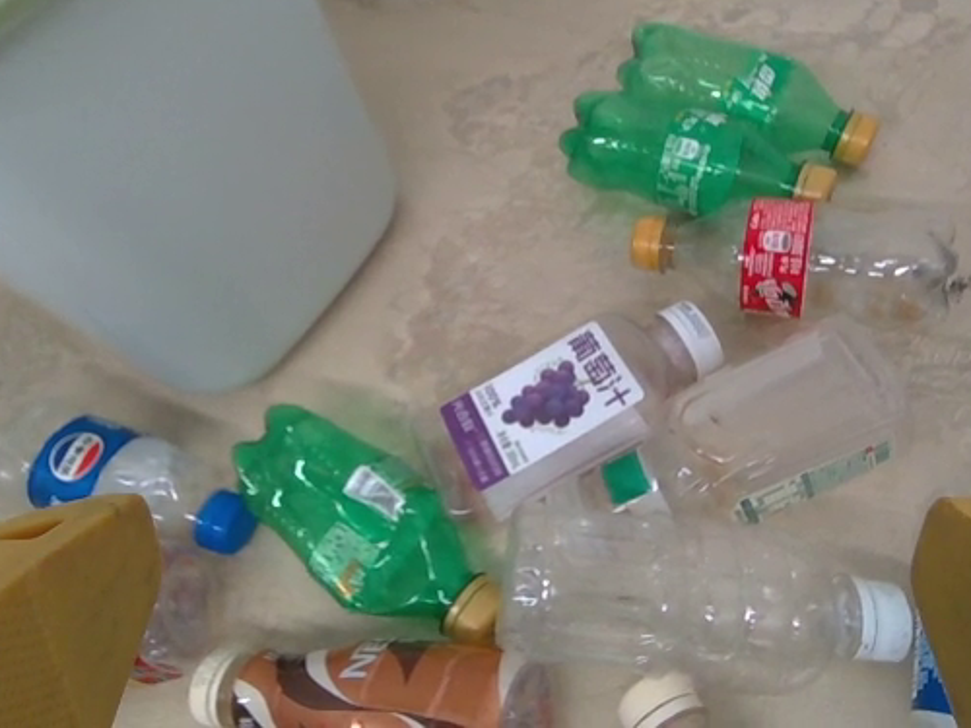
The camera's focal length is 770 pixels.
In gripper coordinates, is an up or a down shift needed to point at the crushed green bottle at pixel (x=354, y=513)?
down
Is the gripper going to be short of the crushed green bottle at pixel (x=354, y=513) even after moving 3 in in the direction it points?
yep
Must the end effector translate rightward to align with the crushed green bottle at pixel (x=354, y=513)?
nope
